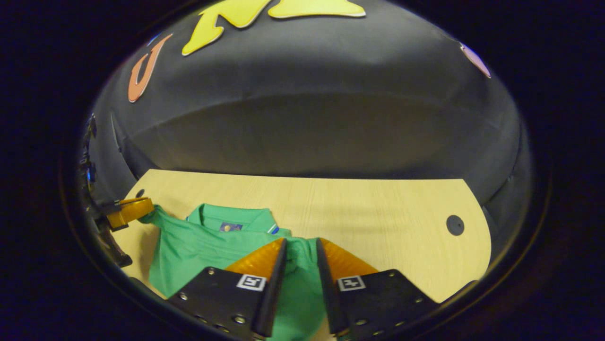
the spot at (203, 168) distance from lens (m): 0.329
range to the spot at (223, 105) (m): 0.205
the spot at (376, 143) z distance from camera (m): 0.226
